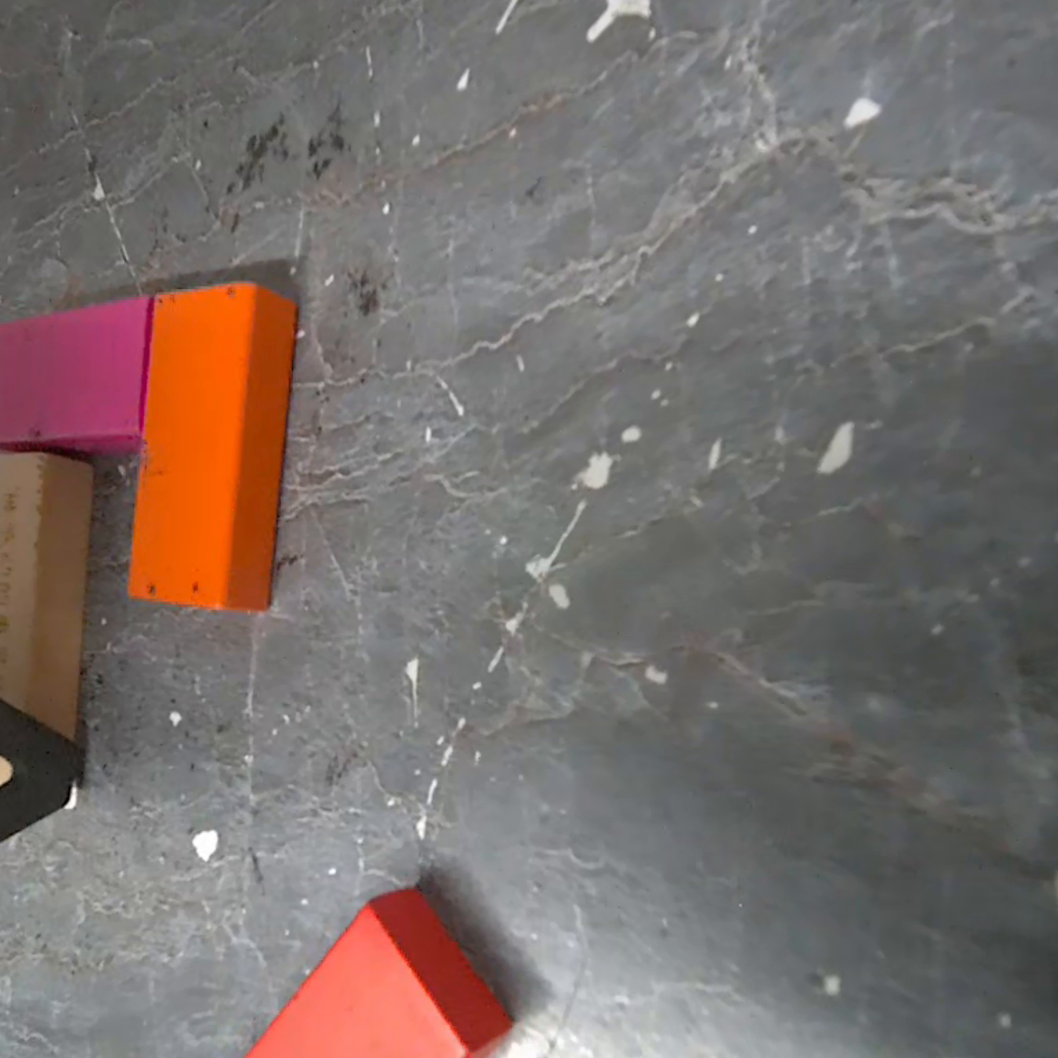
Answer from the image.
Edge to edge, the orange brick near <198, 530> spans 3.0 cm.
From where the picture was taken, the magenta brick near <69, 363> is about 21.2 cm away.
The orange brick near <198, 530> is at a depth of 18.7 cm.
The segment joining the magenta brick near <69, 363> and the orange brick near <198, 530> has a length of 5.9 cm.
